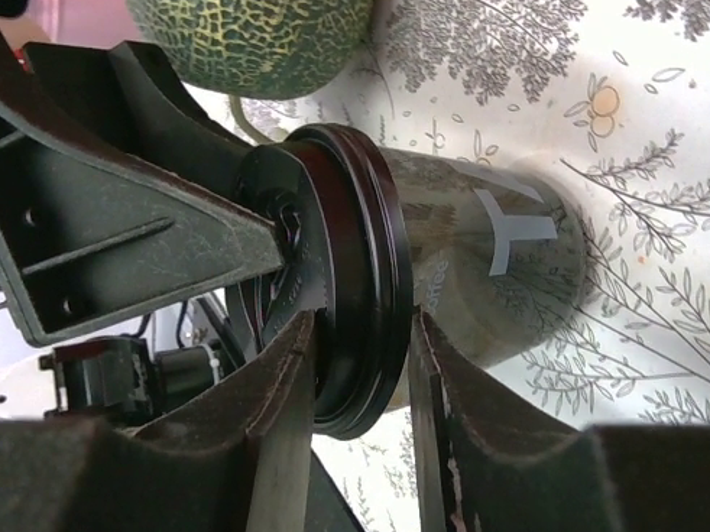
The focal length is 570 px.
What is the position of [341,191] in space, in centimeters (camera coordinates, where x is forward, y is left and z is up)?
(13.9, 0.3, 1.8)

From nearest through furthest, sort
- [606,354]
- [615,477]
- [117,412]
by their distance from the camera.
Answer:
[615,477]
[606,354]
[117,412]

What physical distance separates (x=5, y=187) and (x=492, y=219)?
146 millimetres

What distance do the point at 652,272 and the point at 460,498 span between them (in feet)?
0.435

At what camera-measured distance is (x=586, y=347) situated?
198 mm

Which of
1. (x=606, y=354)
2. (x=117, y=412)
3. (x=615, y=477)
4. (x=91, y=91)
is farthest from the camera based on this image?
(x=117, y=412)

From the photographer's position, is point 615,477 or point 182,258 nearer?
point 615,477

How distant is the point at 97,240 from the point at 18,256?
2.2 cm

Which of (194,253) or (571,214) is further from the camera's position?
(571,214)

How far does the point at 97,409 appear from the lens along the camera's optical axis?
1.501 feet

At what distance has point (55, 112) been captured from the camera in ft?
0.566

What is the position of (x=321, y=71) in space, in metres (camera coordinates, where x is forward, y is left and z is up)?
(0.269, 0.016, 0.093)

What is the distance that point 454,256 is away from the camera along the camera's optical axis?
0.157m

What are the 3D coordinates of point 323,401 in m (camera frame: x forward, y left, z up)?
(0.147, 0.008, -0.035)

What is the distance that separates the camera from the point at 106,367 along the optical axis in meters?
0.472

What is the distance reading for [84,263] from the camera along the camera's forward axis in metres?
0.183

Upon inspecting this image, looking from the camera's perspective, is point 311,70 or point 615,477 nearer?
point 615,477

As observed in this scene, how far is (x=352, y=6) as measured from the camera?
10.06 inches

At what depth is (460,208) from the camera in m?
0.161

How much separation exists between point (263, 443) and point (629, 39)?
0.169m

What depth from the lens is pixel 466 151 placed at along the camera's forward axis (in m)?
0.243

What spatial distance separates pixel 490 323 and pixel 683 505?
145mm

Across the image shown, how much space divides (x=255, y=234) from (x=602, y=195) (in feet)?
0.378
